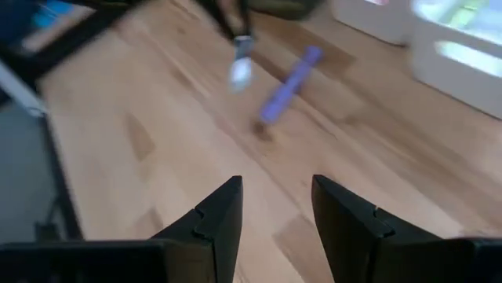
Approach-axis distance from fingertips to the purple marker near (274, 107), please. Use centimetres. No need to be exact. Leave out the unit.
20
